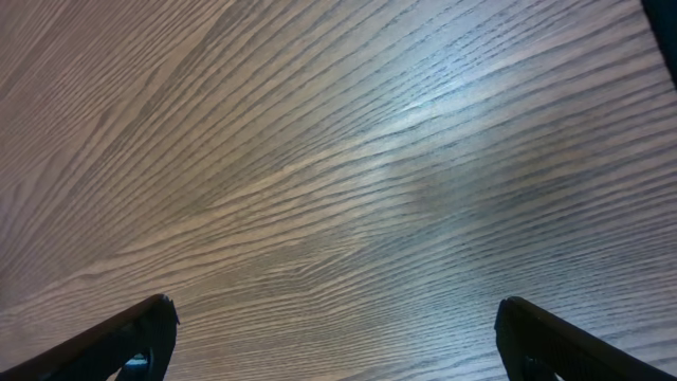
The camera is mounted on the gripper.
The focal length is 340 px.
Point (x=90, y=92) vs point (x=568, y=346), which is nearer the lens?
Answer:
point (x=568, y=346)
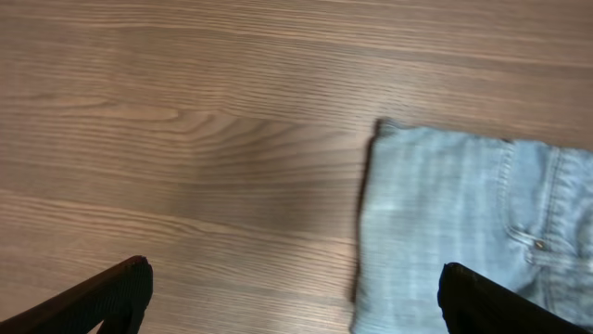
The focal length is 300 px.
Point (x=382, y=227) vs point (x=24, y=224), which is nearer the lens?
Answer:
point (x=382, y=227)
